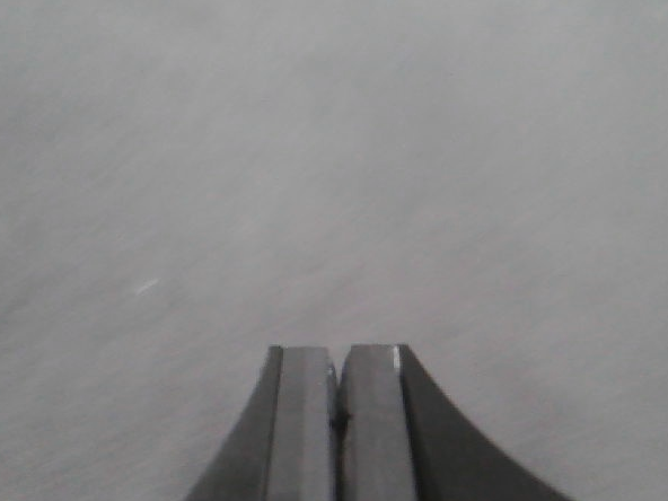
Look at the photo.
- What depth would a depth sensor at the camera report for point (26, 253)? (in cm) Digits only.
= 33.9
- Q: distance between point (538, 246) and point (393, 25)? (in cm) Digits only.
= 31.2
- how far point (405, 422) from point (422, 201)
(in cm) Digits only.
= 31.6
